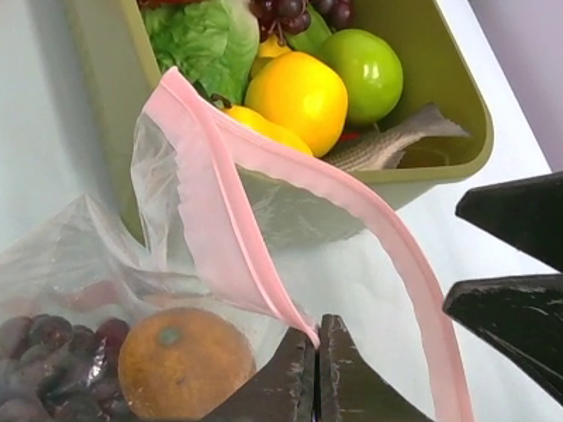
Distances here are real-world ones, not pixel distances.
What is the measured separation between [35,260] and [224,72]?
0.586ft

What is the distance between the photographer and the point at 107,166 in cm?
42.9

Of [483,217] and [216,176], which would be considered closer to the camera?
[216,176]

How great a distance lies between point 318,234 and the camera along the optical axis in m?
0.459

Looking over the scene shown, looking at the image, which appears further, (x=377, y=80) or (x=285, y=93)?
(x=377, y=80)

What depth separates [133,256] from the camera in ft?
1.263

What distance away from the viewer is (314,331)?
0.419 feet

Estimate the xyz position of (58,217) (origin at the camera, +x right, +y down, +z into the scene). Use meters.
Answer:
(-0.156, 0.004, 0.397)

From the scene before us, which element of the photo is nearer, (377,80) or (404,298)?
(377,80)

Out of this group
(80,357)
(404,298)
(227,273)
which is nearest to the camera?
(227,273)

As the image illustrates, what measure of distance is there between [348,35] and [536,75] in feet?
1.615

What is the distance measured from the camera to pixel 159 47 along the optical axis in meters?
0.389

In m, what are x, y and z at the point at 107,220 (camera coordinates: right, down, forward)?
(-0.125, 0.006, 0.407)

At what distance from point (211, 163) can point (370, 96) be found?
0.326 meters

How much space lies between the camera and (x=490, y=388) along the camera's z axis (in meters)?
0.516

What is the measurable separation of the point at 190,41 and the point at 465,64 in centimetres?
21.4

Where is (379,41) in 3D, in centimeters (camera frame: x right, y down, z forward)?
(8.2, -14.1, 46.5)

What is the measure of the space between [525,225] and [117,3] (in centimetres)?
23.8

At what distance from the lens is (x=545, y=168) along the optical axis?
760 millimetres

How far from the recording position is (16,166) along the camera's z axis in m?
0.405

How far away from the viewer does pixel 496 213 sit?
0.239m

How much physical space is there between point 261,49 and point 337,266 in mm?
196

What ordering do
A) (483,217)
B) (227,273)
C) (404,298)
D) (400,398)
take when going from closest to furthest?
(400,398)
(227,273)
(483,217)
(404,298)
